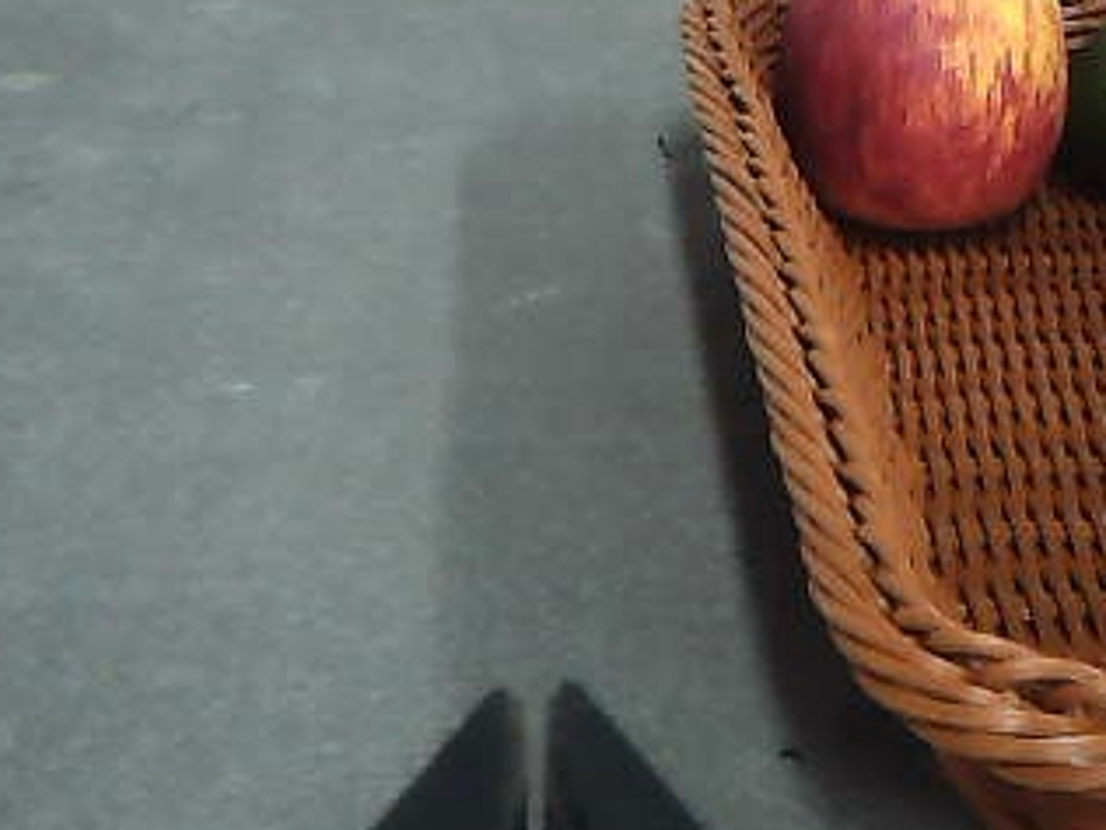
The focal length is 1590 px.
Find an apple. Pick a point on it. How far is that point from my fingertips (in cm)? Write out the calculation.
Where the fingertips would meet: pixel (550, 734), depth ≈ 12.3 cm
Apple: pixel (918, 85), depth ≈ 37.1 cm
Forward = object depth − fingertip depth = 37.1 − 12.3 = 24.8 cm
Right of the fingertips ≈ 8.8 cm
Down from the fingertips ≈ -9.2 cm
Distance = √(forward² + right² + down²) = √(24.8² + 8.8² + (-9.2)²) = 27.9 cm
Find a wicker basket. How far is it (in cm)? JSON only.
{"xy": [967, 386], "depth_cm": 35.3}
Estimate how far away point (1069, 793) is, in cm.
20.4
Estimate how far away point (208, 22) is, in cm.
57.6
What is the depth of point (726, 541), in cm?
32.6
